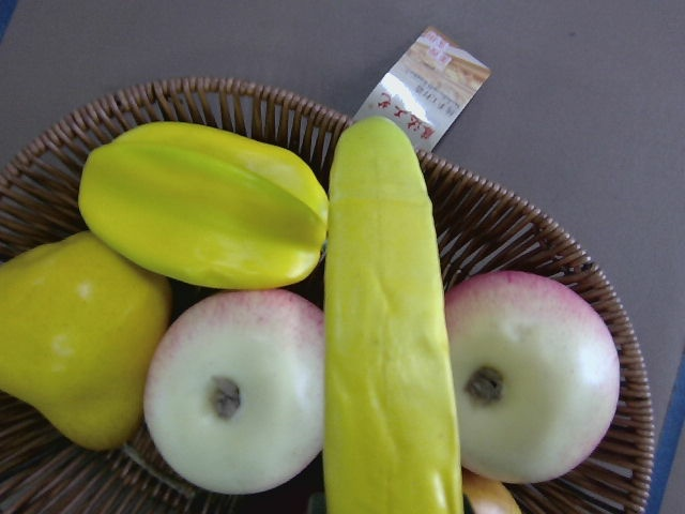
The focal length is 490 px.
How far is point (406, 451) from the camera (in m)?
0.08
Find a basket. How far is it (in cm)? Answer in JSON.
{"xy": [534, 246], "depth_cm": 22.6}
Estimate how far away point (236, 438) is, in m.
0.17
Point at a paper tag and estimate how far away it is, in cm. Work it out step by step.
Location: (422, 86)
Edges: (390, 70), (455, 120)
Apparent size = √((455 − 390)² + (120 − 70)²) = 82 px
Actual size ≈ 4.3 cm
Depth = focal length × actual size ÷ apparent size = 490 × 4.3 ÷ 82 = 25.7 cm
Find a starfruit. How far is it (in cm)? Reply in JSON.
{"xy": [202, 218], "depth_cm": 19.0}
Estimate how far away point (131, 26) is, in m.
0.27
